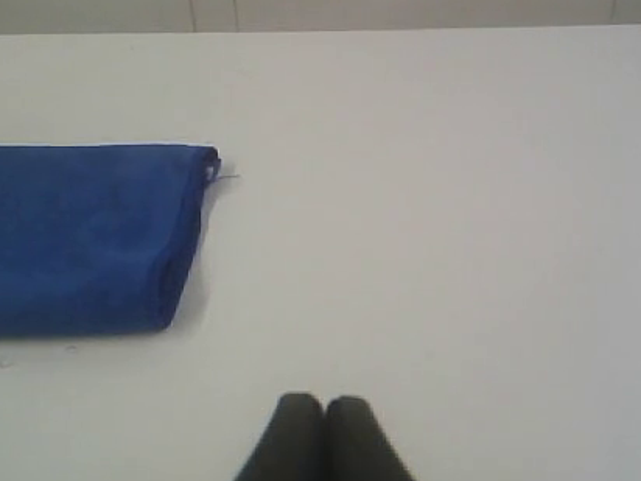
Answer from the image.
- Estimate how far from the lens the blue towel at <5, 237> is.
A. 42 cm
B. 5 cm
C. 20 cm
D. 10 cm
- A.
- Say the depth of point <445, 41>.
A. 107 cm
B. 174 cm
C. 281 cm
D. 66 cm
- D.
- Would you say point <355, 134> or point <19, 369> is farther from the camera?
A. point <19, 369>
B. point <355, 134>
- B.
- camera to point <640, 30> distance pls
A. 115 cm
B. 66 cm
- B.
- How far does the camera sit from point <492, 109>?
A. 103 cm
B. 55 cm
C. 16 cm
D. 30 cm
- B.
- I want to know how far point <55, 274> is from the camera.
A. 63 cm
B. 171 cm
C. 104 cm
D. 38 cm
- D.
- Give the depth of point <193, 347> relative to the camera.
A. 111 cm
B. 64 cm
C. 37 cm
- C.
- In three-dimensional space, how far apart are point <55, 274> and the blue towel at <5, 237>?
A. 10 cm
B. 5 cm
- B.
